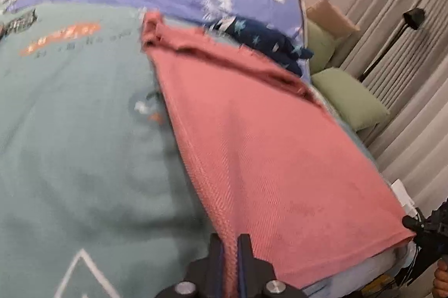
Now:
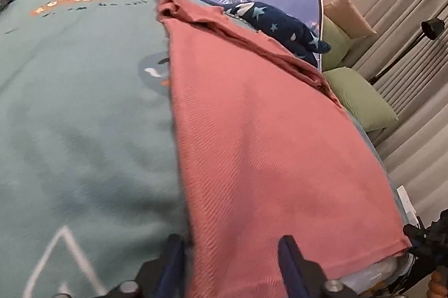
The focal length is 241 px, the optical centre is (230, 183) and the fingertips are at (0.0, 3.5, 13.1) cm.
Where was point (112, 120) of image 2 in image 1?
[111, 156]
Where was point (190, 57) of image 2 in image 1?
[175, 86]
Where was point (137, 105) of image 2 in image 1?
[132, 140]
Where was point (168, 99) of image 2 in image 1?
[158, 131]
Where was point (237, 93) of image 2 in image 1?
[224, 114]
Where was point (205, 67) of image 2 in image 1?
[190, 94]
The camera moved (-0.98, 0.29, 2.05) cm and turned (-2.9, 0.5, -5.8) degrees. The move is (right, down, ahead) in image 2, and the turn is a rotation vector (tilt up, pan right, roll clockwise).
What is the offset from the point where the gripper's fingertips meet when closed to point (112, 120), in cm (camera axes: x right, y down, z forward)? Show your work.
Same point in image 1: (111, 156)
Lens distortion: too large to triangulate
Estimated depth ≈ 12.6 cm
Right of the camera ≈ -7.0 cm
Down from the camera ≈ -3.7 cm
From the fingertips = (right, down, depth) - fingertips = (-7.0, -3.7, 12.6) - (0.0, 3.5, 13.1) = (-7.0, -7.2, -0.5) cm
Between the fingers? no
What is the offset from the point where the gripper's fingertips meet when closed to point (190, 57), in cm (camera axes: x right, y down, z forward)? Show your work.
Same point in image 1: (175, 86)
Lens distortion: too large to triangulate
Estimated depth ≈ 20.1 cm
Right of the camera ≈ -3.8 cm
Down from the camera ≈ -11.8 cm
From the fingertips = (right, down, depth) - fingertips = (-3.8, -11.8, 20.1) - (0.0, 3.5, 13.1) = (-3.8, -15.3, 7.0) cm
Between the fingers? no
